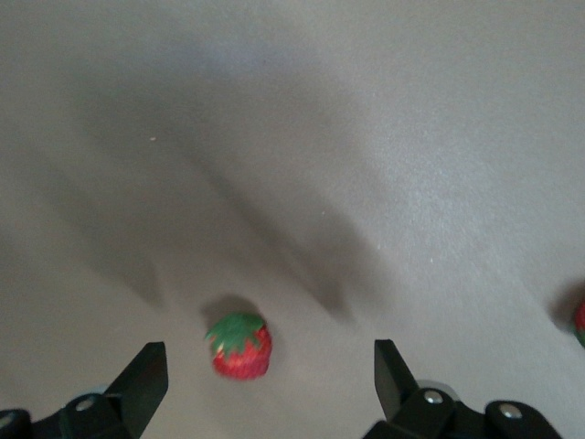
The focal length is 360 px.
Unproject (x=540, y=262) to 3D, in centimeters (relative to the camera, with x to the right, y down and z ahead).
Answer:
(11.5, 1.9, 16.4)

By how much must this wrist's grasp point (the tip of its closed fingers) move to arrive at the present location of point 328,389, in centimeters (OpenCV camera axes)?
(2.9, 3.0, 2.3)

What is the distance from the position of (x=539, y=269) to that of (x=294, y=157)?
0.414 ft

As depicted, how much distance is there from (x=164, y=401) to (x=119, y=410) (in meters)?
0.09

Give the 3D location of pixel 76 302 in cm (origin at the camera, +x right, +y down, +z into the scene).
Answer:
(-11.5, 4.3, 18.5)

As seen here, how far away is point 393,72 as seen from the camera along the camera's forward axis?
15.0 cm

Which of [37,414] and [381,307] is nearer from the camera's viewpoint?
[381,307]

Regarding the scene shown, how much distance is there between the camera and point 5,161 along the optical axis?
0.17 m

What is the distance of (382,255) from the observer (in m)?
0.17

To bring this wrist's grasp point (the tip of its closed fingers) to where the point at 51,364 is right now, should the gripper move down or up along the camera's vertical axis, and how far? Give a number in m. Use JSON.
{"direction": "down", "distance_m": 0.020}

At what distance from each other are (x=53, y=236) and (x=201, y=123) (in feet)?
0.32

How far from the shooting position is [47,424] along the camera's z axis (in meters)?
0.10

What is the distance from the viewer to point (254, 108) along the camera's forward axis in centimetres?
15.7

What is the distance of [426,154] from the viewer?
0.16m

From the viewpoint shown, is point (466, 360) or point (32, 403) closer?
point (466, 360)

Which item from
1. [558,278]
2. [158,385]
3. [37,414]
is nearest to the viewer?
[158,385]

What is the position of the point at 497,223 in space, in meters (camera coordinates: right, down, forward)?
(0.093, 0.001, 0.161)

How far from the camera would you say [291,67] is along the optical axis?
152mm

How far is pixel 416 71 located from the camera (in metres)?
0.15

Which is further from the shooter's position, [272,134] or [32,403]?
[32,403]

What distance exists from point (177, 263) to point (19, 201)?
0.09 metres

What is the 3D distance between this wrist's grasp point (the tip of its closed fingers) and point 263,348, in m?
0.007

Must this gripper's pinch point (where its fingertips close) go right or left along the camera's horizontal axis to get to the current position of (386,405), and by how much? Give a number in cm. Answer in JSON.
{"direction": "right", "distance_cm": 4.5}

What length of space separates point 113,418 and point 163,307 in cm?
8.5

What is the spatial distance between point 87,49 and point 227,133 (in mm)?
72

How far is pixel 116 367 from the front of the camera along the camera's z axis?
0.632 ft

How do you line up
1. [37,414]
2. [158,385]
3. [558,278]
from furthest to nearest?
[37,414] > [558,278] > [158,385]
